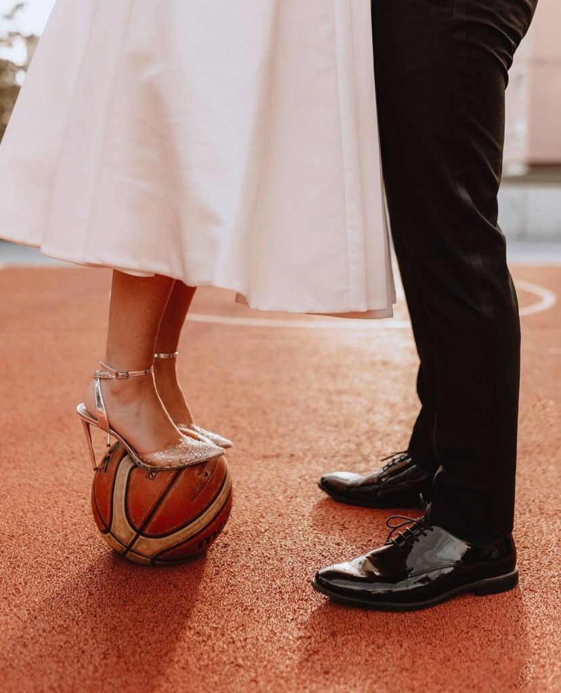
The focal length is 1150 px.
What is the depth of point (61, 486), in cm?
226.2
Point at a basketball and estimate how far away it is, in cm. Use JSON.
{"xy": [159, 507], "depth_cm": 185.8}
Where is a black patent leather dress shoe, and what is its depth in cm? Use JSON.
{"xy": [419, 569], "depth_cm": 178.2}
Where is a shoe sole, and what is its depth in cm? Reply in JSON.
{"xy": [415, 606], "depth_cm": 176.3}
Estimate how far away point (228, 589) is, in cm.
182.2
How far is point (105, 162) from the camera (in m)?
1.72
